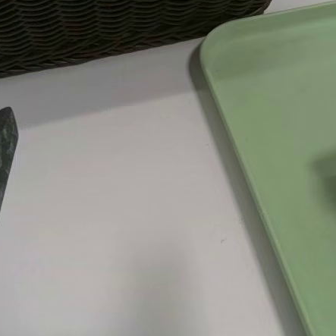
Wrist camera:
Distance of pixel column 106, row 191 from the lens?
0.276 m.
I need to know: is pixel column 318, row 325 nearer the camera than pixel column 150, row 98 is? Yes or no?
Yes.
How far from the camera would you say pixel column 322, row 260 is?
0.243 m.
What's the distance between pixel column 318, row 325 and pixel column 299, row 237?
0.044 m.
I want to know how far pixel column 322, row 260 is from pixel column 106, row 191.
0.119 m.
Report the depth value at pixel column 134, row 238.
0.258 m.
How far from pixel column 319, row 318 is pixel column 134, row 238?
0.097 m.
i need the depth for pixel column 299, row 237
0.251 m.
